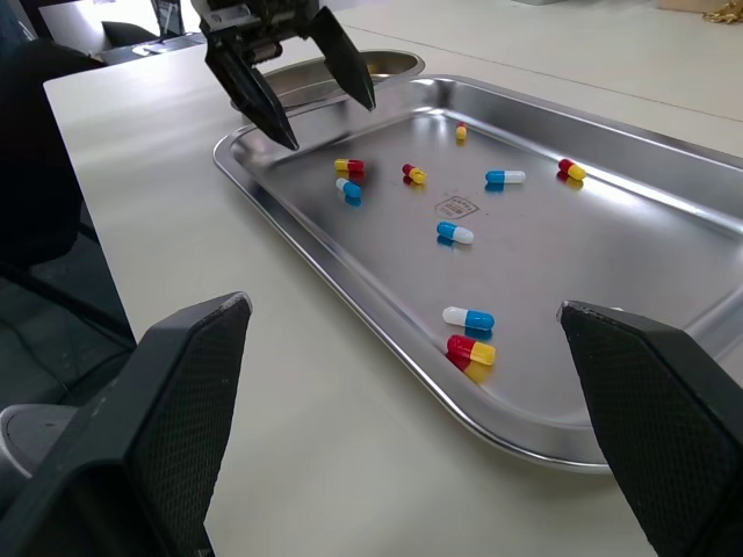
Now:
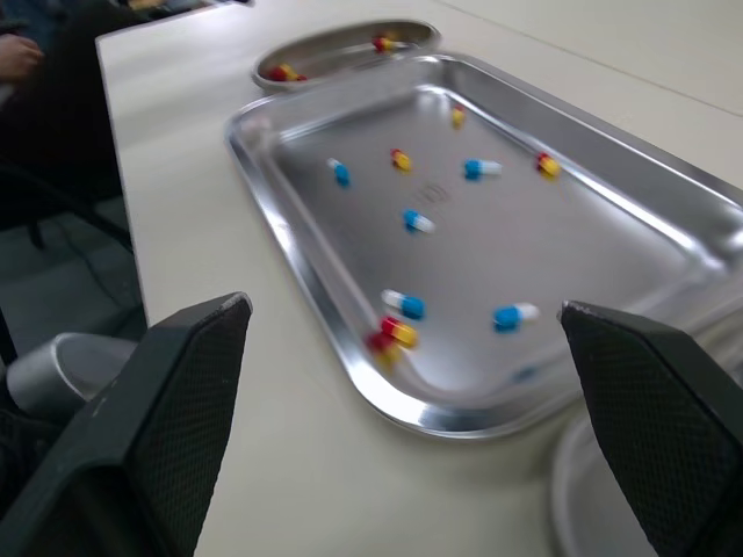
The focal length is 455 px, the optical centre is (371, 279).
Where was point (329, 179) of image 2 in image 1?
[338, 198]
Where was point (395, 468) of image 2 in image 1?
[519, 519]
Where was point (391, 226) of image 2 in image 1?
[420, 240]
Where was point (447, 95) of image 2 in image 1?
[445, 115]
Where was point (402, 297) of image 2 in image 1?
[464, 313]
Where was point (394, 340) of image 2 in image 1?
[467, 360]
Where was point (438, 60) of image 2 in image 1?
[432, 82]
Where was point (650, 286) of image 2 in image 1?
[728, 278]
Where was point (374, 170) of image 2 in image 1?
[386, 186]
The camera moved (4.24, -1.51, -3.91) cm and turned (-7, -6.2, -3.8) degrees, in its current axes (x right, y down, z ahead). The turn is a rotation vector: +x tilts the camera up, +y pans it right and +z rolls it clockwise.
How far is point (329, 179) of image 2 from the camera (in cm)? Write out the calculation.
Same point in image 1: (338, 198)
Lens distortion: small
Corrected for the turn = (338, 198) rotated by (7, 6.2, 3.8) degrees = (395, 139)
Parallax in x = 395 - 329 = 66 px
Pixels from centre = 395 - 371 = 24 px
Depth = (focal length × move right - pixels from centre × move ahead) / parallax = (455 × 4.24 - 24 × (-3.91)) / 66 = (1929.2 - (-93.84)) / 66 = 2023.04 / 66 = 30.7 cm
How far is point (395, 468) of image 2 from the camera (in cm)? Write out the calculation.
Same point in image 1: (519, 519)
Lens distortion: small
Corrected for the turn = (519, 519) rotated by (7, 6.2, 3.8) degrees = (551, 470)
Parallax in x = 551 - 395 = 156 px
Pixels from centre = 551 - 371 = 180 px
Depth = (focal length × move right - pixels from centre × move ahead) / parallax = (455 × 4.24 - 180 × (-3.91)) / 156 = (1929.2 - (-703.8)) / 156 = 2633 / 156 = 16.9 cm
